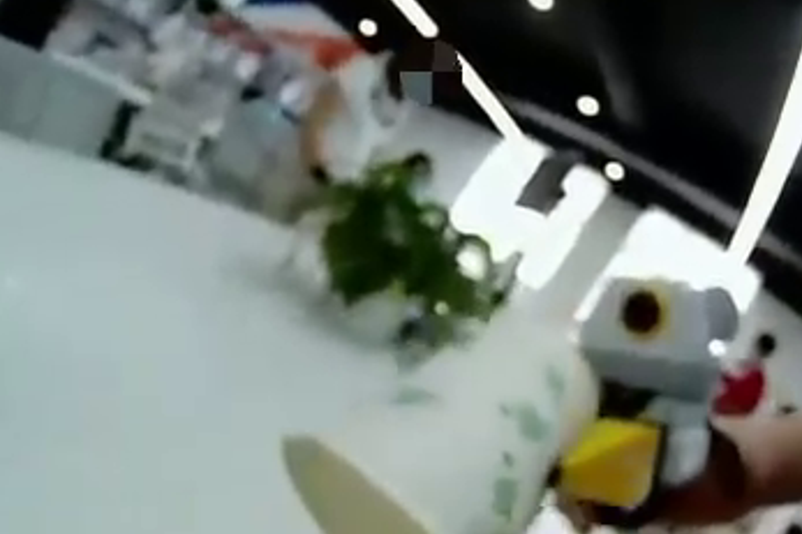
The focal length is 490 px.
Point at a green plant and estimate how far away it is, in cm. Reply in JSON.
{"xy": [394, 241], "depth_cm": 78.1}
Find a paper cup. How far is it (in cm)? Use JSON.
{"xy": [440, 470], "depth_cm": 11.1}
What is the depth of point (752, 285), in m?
4.679
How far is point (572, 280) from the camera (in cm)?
526.7
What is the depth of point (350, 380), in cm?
69.8
